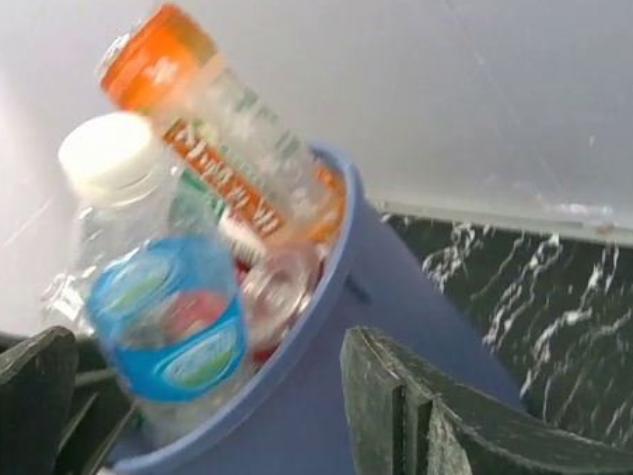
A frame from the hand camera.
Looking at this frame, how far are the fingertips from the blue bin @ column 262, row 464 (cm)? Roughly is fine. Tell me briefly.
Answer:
17 centimetres away.
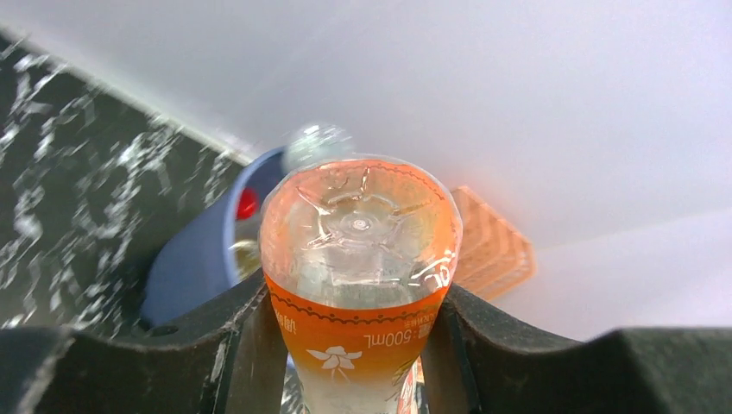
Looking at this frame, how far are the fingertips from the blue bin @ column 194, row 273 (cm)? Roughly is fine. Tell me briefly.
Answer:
28 centimetres away.
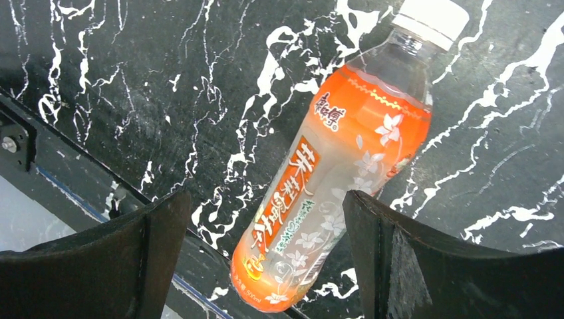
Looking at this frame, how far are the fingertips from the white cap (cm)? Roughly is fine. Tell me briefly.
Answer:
11 centimetres away.
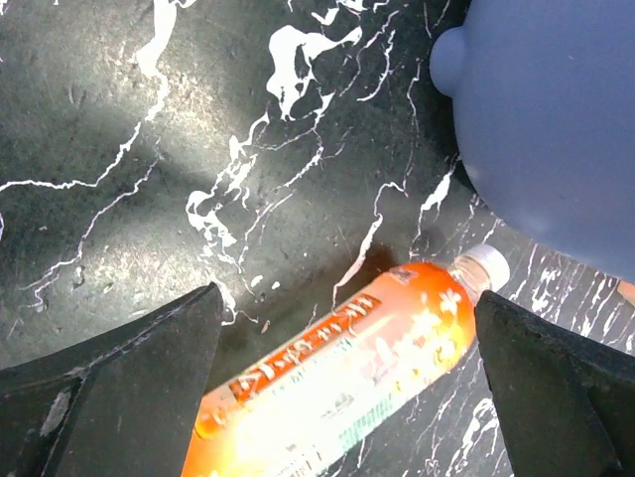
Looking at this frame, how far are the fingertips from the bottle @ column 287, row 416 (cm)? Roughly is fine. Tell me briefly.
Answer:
6 centimetres away.
